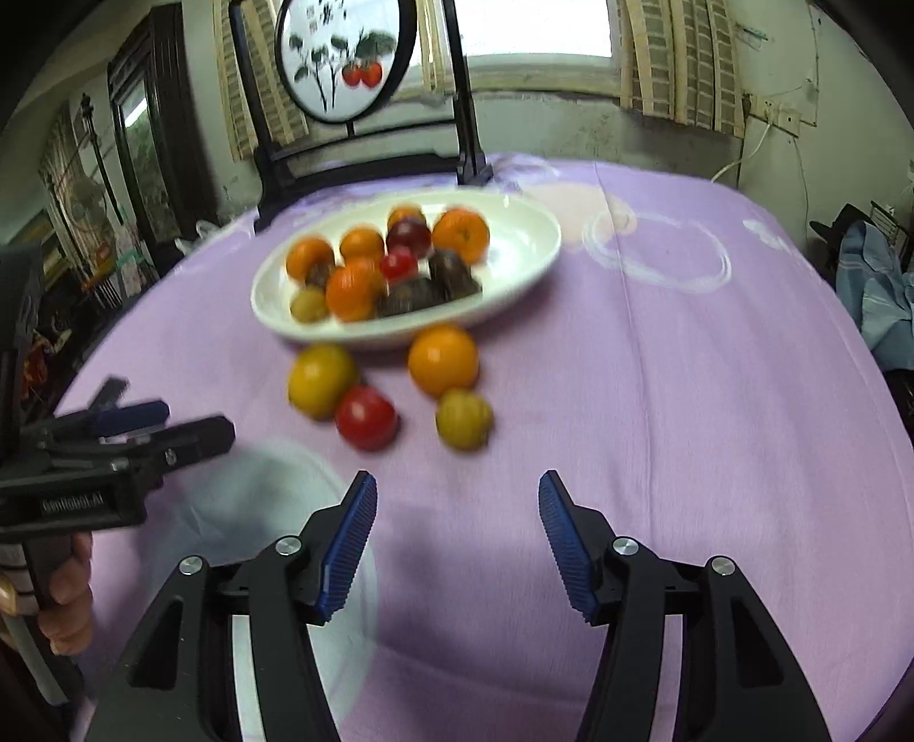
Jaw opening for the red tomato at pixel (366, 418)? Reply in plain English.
Just about 0.032 m.
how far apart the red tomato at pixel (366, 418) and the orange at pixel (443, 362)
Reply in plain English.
Somewhere around 0.047 m.
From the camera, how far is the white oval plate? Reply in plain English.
The white oval plate sits about 0.283 m away.
